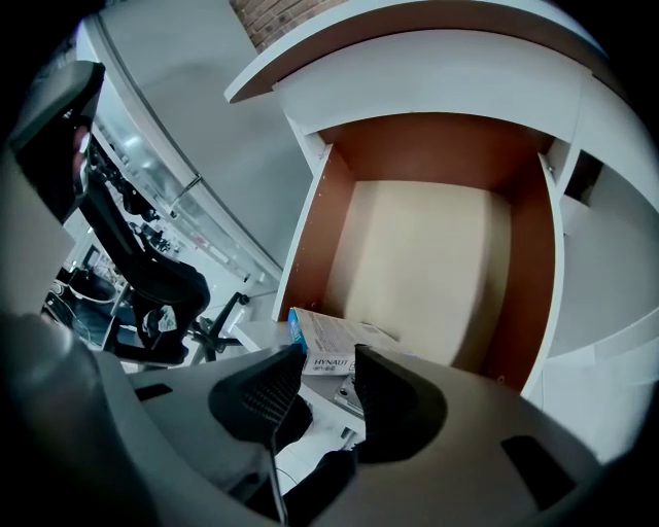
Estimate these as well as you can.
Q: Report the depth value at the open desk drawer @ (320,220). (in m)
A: About 0.227 meters
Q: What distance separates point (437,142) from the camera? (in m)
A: About 0.149 meters
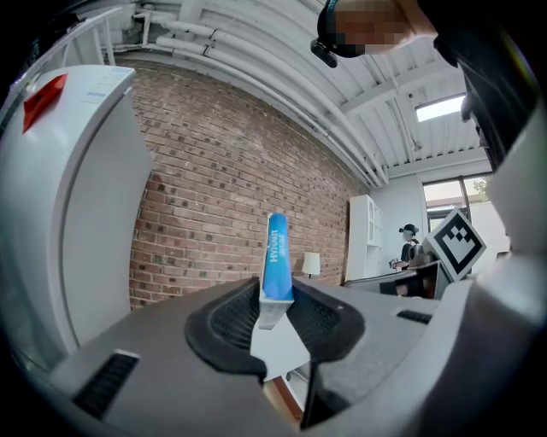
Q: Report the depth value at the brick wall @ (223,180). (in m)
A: About 0.808 meters
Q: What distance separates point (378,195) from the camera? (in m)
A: About 2.524 meters
